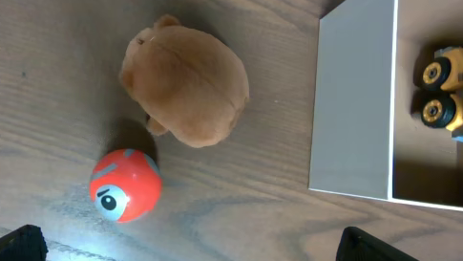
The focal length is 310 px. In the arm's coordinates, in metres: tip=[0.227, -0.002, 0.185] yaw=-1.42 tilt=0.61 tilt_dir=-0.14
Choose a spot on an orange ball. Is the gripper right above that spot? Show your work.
Orange ball: pixel (125, 177)
Spot straight below the gripper: (148, 200)
Offset right in the picture: about -0.019 m
Offset up in the picture: about 0.017 m
Picture right, in the arm's axes = (cos(yaw), sin(yaw)) = (cos(-1.42), sin(-1.42)) = (0.150, -0.989)
Picture up, in the arm's axes = (-sin(yaw), cos(yaw)) = (0.989, 0.150)
Move = offset right * picture right + offset up * picture up = -0.019 * (0.150, -0.989) + 0.017 * (0.989, 0.150) = (0.014, 0.021) m
Target = tip + move = (0.227, -0.002) + (0.014, 0.021) = (0.241, 0.019) m
Length of the move = sqrt(0.014^2 + 0.021^2) = 0.025 m
Lined up (within 0.02 m)? 0.025 >= 0.02, so no
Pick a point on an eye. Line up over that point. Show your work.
Eye: pixel (111, 199)
Spot straight below the gripper: (148, 200)
Offset right in the picture: about -0.028 m
Offset up in the picture: about 0.001 m
Picture right, in the arm's axes = (cos(yaw), sin(yaw)) = (cos(-1.42), sin(-1.42)) = (0.150, -0.989)
Picture up, in the arm's axes = (-sin(yaw), cos(yaw)) = (0.989, 0.150)
Move = offset right * picture right + offset up * picture up = -0.028 * (0.150, -0.989) + 0.001 * (0.989, 0.150) = (-0.003, 0.028) m
Target = tip + move = (0.227, -0.002) + (-0.003, 0.028) = (0.224, 0.026) m
Length of the move = sqrt((-0.003)^2 + 0.028^2) = 0.028 m
Lined up already (within 0.02 m)? 0.028 >= 0.02, so no
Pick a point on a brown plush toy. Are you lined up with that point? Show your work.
Brown plush toy: pixel (182, 74)
Spot straight below the gripper: (148, 200)
Offset right in the picture: about 0.020 m
Offset up in the picture: about 0.092 m
Picture right, in the arm's axes = (cos(yaw), sin(yaw)) = (cos(-1.42), sin(-1.42)) = (0.150, -0.989)
Picture up, in the arm's axes = (-sin(yaw), cos(yaw)) = (0.989, 0.150)
Move = offset right * picture right + offset up * picture up = 0.020 * (0.150, -0.989) + 0.092 * (0.989, 0.150) = (0.094, -0.006) m
Target = tip + move = (0.227, -0.002) + (0.094, -0.006) = (0.321, -0.008) m
Length of the move = sqrt(0.094^2 + (-0.006)^2) = 0.094 m
Lined up (within 0.02 m)? 0.094 >= 0.02, so no
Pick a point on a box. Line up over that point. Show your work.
Box: pixel (389, 160)
Spot straight below the gripper: (148, 200)
Offset right in the picture: about 0.163 m
Offset up in the picture: about 0.030 m
Picture right, in the arm's axes = (cos(yaw), sin(yaw)) = (cos(-1.42), sin(-1.42)) = (0.150, -0.989)
Picture up, in the arm's axes = (-sin(yaw), cos(yaw)) = (0.989, 0.150)
Move = offset right * picture right + offset up * picture up = 0.163 * (0.150, -0.989) + 0.030 * (0.989, 0.150) = (0.054, -0.157) m
Target = tip + move = (0.227, -0.002) + (0.054, -0.157) = (0.281, -0.159) m
Length of the move = sqrt(0.054^2 + (-0.157)^2) = 0.166 m
Lined up already (within 0.02 m)? 0.166 >= 0.02, so no
